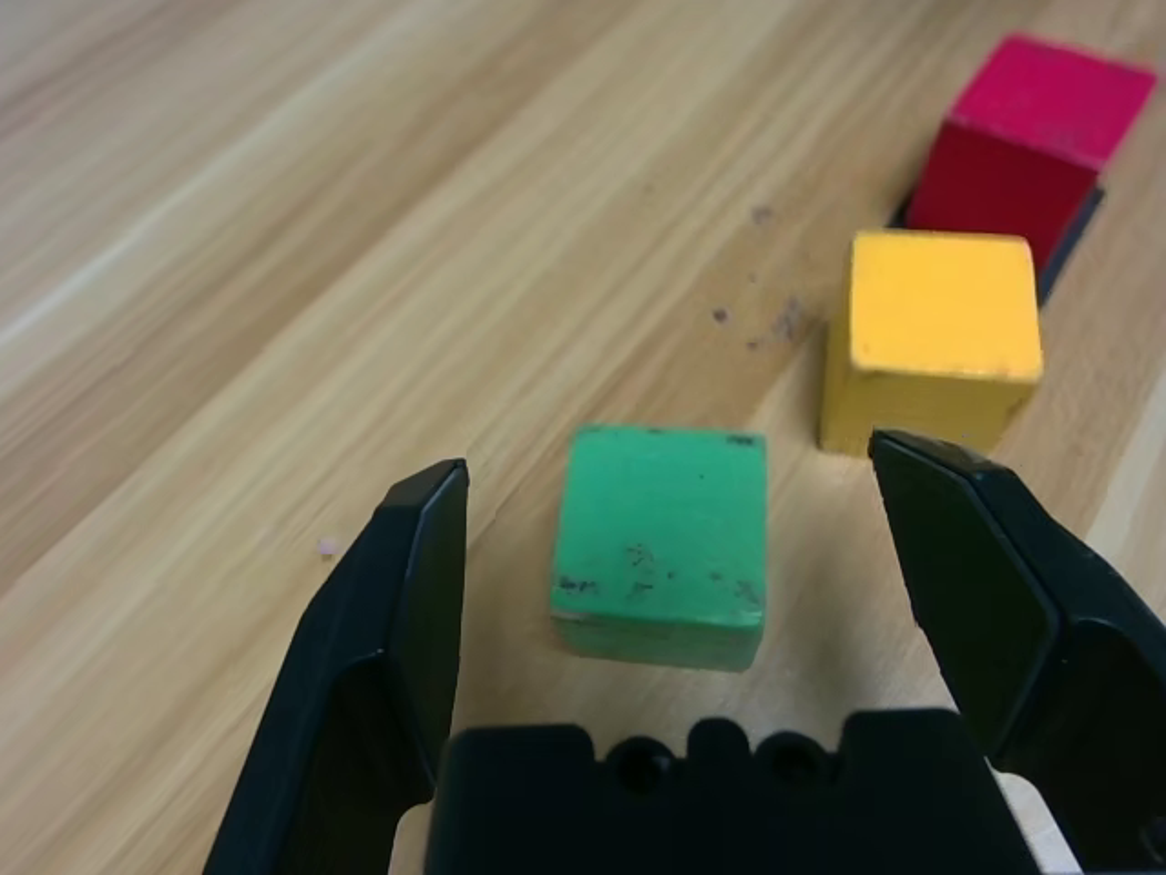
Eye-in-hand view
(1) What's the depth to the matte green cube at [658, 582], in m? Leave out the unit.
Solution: 0.122
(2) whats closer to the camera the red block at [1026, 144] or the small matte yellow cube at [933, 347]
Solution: small matte yellow cube
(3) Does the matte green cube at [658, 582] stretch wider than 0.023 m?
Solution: Yes.
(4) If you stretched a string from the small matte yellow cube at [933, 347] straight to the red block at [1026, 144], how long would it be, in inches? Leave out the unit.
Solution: 2.4
